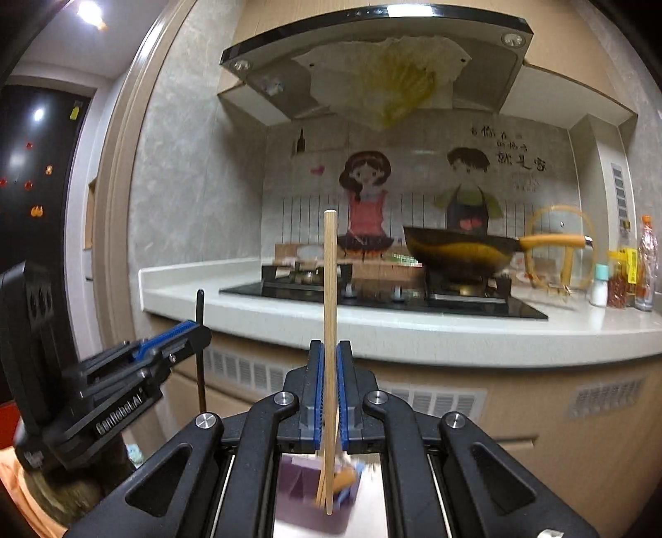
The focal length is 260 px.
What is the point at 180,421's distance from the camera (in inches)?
23.56

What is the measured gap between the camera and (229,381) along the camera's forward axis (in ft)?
1.587

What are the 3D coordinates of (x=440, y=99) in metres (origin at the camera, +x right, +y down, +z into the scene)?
(0.381, -0.624, 0.654)

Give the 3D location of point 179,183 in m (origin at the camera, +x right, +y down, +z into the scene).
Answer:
(-0.442, -0.289, 0.617)

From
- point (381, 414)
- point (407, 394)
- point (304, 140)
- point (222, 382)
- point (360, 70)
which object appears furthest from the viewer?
point (304, 140)

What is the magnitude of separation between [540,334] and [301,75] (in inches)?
35.99

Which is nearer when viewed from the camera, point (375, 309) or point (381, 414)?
point (381, 414)

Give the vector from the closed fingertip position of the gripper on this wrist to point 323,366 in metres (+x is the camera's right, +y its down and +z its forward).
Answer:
(-0.004, -0.001, -0.026)

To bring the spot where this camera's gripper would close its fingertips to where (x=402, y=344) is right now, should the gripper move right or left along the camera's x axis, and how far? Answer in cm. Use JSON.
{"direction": "right", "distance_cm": 9.8}

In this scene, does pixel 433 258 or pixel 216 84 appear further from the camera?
pixel 216 84

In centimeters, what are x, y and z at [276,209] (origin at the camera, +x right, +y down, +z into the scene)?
(-22.3, -29.8, 101.9)

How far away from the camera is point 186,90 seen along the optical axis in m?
0.537

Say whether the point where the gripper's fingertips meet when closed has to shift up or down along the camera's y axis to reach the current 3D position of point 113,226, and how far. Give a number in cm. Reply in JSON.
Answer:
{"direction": "up", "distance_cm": 16.5}

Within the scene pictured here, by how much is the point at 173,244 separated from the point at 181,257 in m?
0.047

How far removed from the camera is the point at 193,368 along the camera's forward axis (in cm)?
52.4

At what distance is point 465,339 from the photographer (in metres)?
0.302

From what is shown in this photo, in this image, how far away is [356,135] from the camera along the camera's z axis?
2.857ft

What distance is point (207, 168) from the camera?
71.5cm

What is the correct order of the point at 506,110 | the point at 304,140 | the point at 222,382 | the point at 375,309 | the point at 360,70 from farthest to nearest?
the point at 304,140
the point at 506,110
the point at 360,70
the point at 222,382
the point at 375,309

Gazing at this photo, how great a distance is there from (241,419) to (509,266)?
948 millimetres

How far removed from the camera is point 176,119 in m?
0.540

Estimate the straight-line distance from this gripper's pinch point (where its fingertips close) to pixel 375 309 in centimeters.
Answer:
29.4

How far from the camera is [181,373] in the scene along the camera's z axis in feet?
1.854

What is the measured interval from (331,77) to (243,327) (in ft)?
2.516

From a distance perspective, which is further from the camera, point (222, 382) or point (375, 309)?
point (222, 382)

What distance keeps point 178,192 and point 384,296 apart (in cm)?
63.7

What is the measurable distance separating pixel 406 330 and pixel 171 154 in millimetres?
745
